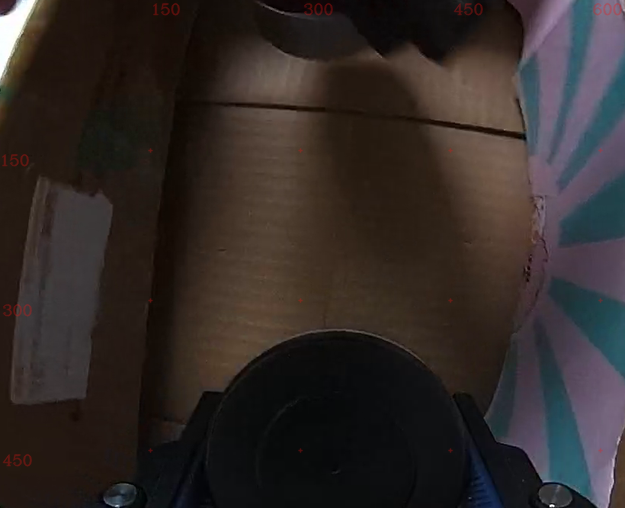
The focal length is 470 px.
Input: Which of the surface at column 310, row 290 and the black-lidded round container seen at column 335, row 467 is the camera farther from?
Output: The surface at column 310, row 290
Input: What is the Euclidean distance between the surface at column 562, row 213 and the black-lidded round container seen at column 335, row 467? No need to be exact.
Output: Approximately 0.11 m
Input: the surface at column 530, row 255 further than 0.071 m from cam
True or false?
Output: True
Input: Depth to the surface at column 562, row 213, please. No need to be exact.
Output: Approximately 0.13 m
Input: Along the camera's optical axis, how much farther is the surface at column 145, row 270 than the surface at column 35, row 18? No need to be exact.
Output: Approximately 0.06 m
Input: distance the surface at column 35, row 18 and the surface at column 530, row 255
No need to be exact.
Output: Approximately 0.18 m
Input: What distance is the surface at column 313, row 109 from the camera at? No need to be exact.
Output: Approximately 0.19 m
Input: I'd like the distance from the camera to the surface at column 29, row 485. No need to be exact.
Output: Approximately 0.11 m
